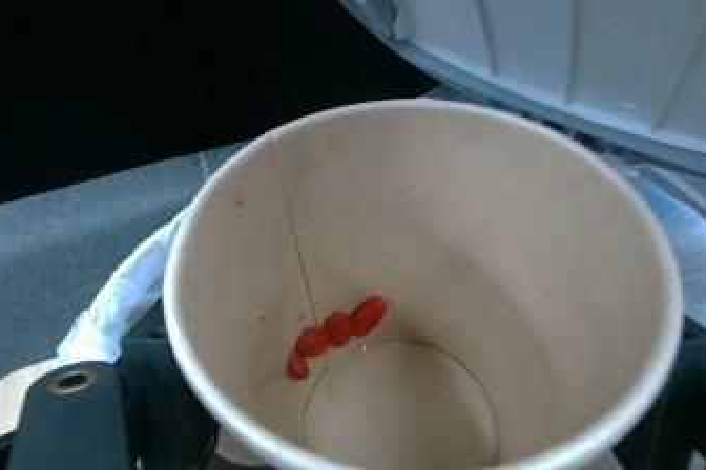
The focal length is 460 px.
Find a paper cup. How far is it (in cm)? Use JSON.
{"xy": [499, 242], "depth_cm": 11.2}
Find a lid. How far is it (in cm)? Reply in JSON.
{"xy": [625, 72], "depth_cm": 14.7}
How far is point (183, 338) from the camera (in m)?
0.07
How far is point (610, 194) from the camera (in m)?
0.08
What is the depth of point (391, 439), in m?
0.13
